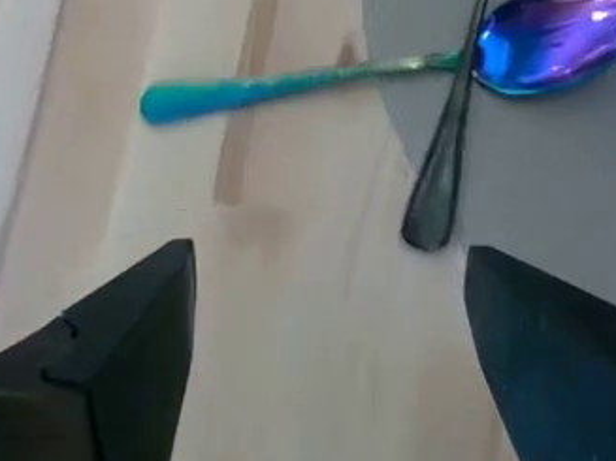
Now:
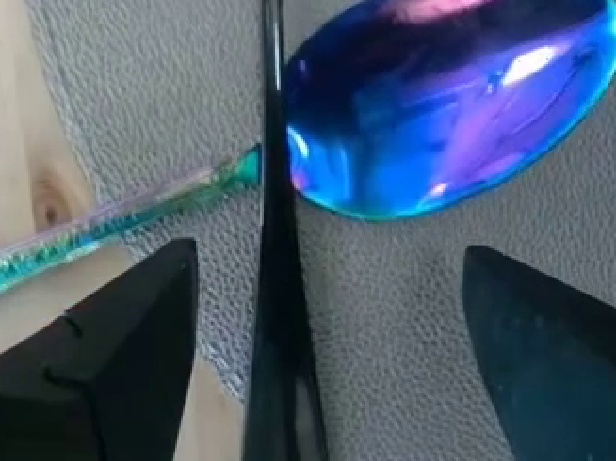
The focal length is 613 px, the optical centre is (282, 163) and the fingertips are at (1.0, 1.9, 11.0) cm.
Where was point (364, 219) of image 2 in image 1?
[504, 93]
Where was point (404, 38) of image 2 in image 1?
[547, 1]
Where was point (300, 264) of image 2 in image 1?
[465, 110]
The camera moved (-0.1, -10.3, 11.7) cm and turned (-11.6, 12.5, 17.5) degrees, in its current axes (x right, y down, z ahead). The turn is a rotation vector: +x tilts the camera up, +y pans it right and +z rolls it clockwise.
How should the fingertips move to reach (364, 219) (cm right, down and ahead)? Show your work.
Same point in image 1: (504, 93)
Lens distortion: small
With the camera's turn undone = (504, 93) rotated by (11.6, -12.5, -17.5) degrees = (321, -74)
Shift in y = -74 - 219 = -293 px
Pixels from centre = -74 - 163 = -237 px
Depth = (focal length * move down - pixels from centre * move ahead) / shift = (613 * (-10.3) - (-237) * 11.7) / (-293) = (-6313.9 - (-2772.9)) / (-293) = -3541 / (-293) = 12.1 cm
Right of the camera = (x - centre x) * depth / focal length = (364 - 282) * 12.1 / 613 = 1.6 cm
Down from the camera = (y - centre y) * depth / focal length = (219 - 163) * 12.1 / 613 = 1.1 cm
From the fingertips = (right, down, depth) - fingertips = (1.6, 1.1, 12.1) - (1.0, 1.9, 11.0) = (0.6, -0.8, 1.1) cm
Between the fingers? maybe
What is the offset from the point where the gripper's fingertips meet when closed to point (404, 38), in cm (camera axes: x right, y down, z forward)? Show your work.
Same point in image 1: (547, 1)
Lens distortion: small
With the camera's turn undone = (547, 1) rotated by (11.6, -12.5, -17.5) degrees = (337, -182)
Shift in y = -182 - 38 = -220 px
Pixels from centre = -182 - 163 = -345 px
Depth = (focal length * move down - pixels from centre * move ahead) / shift = (613 * (-10.3) - (-345) * 11.7) / (-220) = (-6313.9 - (-4036.5)) / (-220) = -2277.4 / (-220) = 10.4 cm
Right of the camera = (x - centre x) * depth / focal length = (404 - 282) * 10.4 / 613 = 2.1 cm
Down from the camera = (y - centre y) * depth / focal length = (38 - 163) * 10.4 / 613 = -2.1 cm
From the fingertips = (right, down, depth) - fingertips = (2.1, -2.1, 10.4) - (1.0, 1.9, 11.0) = (1.1, -4.0, -0.6) cm
Between the fingers? no
